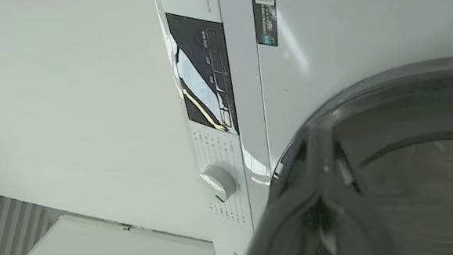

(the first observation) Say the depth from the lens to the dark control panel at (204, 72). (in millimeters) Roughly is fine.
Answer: 471
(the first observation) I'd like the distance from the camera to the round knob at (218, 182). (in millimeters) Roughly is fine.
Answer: 559
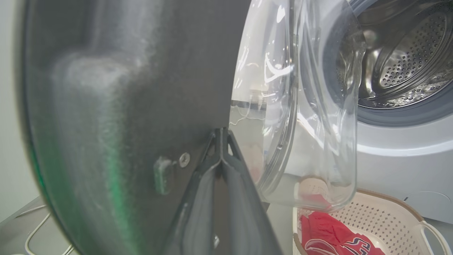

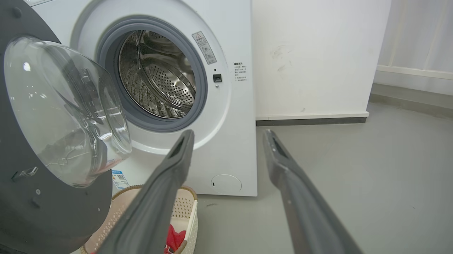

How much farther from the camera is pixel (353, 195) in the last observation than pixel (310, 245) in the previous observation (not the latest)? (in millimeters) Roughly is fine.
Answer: 229
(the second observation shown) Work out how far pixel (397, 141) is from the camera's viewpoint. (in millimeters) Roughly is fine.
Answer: 438
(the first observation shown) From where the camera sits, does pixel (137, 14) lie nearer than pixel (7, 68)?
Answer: Yes.
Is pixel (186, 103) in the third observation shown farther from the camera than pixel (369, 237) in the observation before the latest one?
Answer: Yes.
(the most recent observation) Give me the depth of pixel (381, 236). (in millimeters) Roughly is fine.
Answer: 510
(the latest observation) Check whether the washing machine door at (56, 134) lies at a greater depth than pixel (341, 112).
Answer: No.
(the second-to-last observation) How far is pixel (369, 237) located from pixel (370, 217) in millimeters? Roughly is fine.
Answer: 68
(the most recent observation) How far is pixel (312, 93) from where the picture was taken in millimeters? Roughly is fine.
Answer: 1029
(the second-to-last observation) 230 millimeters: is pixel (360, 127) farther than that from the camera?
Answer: Yes.
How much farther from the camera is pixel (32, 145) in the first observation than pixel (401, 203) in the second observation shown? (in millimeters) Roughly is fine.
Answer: 1352
